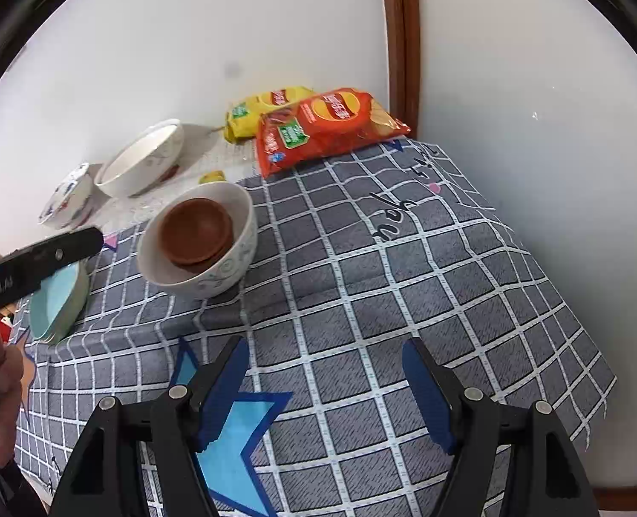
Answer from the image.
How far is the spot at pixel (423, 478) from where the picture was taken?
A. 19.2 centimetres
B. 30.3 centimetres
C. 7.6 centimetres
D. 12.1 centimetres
D.

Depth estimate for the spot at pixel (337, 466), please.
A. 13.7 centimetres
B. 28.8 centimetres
A.

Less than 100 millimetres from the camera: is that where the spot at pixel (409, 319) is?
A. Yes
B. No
B.

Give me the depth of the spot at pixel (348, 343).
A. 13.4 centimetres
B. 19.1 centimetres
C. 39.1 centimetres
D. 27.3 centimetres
B.

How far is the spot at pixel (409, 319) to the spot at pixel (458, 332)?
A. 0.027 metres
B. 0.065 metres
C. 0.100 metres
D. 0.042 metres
D.

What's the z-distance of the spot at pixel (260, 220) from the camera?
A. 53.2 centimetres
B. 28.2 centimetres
B.

